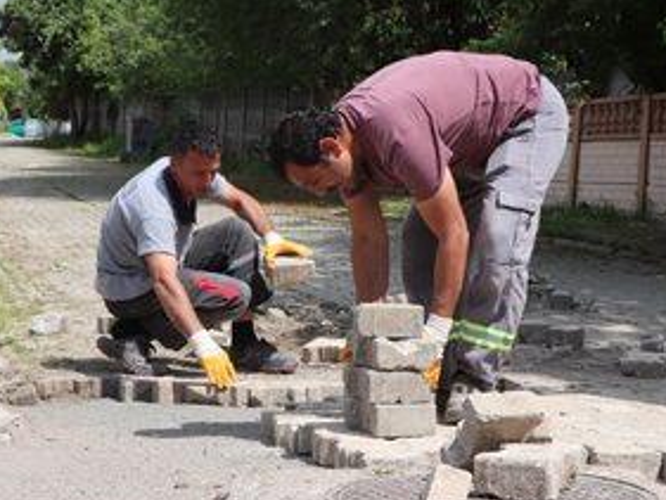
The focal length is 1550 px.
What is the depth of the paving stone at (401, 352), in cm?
592.6
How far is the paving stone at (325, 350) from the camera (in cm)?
851.6
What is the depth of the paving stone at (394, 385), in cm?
596.1
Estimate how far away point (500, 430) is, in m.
5.234
